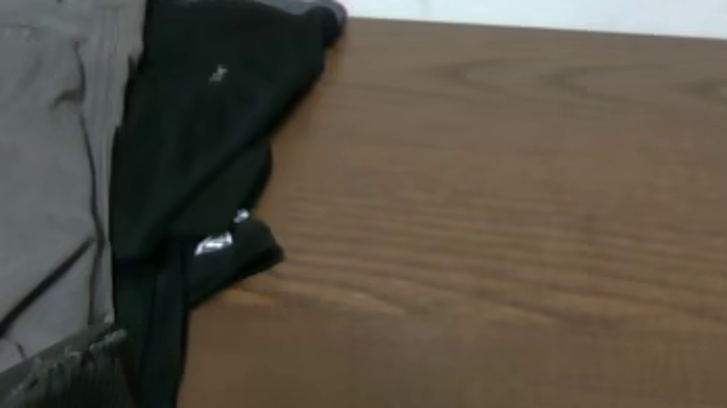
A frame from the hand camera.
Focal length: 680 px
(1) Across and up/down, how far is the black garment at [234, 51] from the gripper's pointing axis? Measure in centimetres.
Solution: left 16.6, down 10.1
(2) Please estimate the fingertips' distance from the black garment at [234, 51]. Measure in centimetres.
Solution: 43.9
